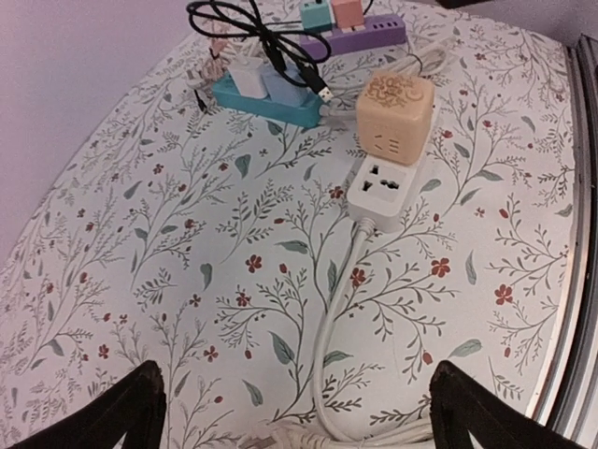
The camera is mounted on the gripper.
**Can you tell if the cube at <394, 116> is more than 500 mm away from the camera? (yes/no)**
No.

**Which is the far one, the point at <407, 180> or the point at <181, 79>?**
The point at <181, 79>.

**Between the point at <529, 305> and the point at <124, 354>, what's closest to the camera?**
The point at <529, 305>.

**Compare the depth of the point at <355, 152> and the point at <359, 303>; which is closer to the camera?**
The point at <359, 303>.

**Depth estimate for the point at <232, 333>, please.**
267 mm.

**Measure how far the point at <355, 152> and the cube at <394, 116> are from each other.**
103 mm.

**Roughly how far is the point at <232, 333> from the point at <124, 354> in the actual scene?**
127 mm.

